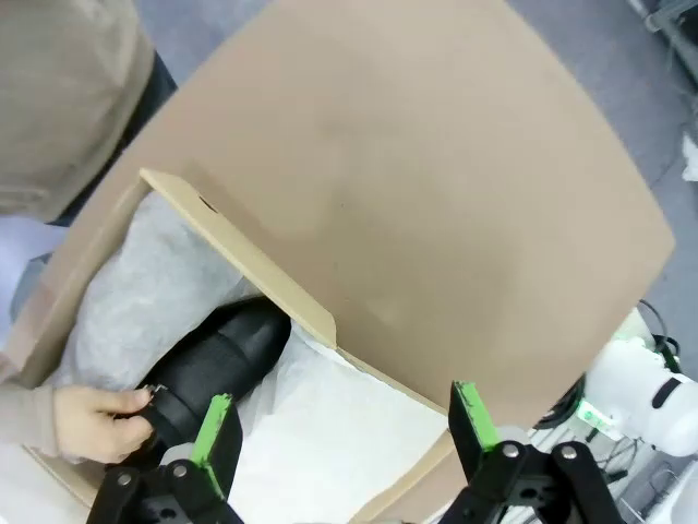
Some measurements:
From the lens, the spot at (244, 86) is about 383 millimetres away.
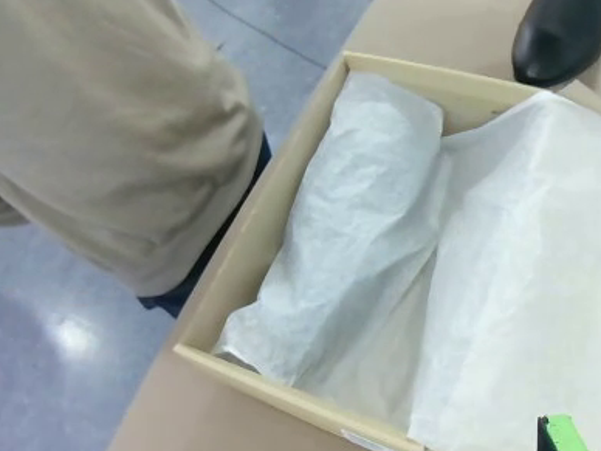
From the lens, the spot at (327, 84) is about 542 millimetres away.
